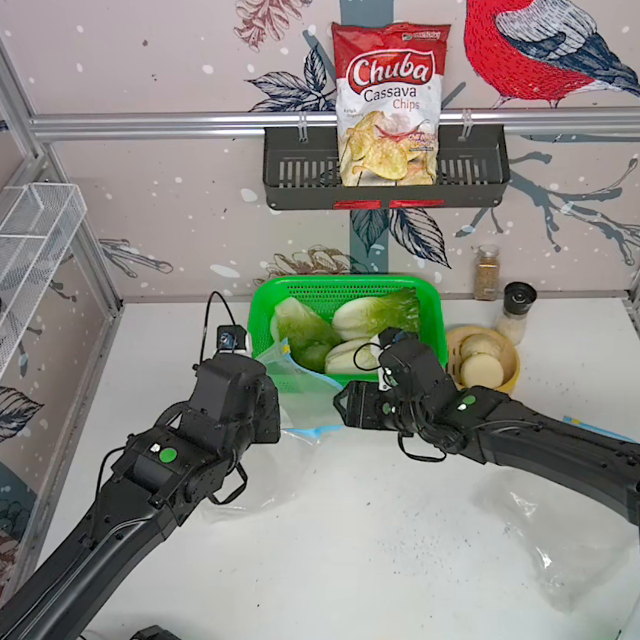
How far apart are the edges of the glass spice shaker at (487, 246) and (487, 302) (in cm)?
12.2
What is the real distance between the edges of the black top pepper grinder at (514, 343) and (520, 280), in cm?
12.6
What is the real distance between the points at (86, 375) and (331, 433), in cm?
66.0
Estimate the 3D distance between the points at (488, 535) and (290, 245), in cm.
69.7
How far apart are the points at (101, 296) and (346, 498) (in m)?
0.720
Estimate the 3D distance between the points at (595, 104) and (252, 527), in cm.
92.6
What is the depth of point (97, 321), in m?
1.258
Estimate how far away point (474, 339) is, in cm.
109.0
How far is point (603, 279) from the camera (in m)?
1.255
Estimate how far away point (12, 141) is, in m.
0.938
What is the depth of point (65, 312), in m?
1.129
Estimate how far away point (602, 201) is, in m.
1.132
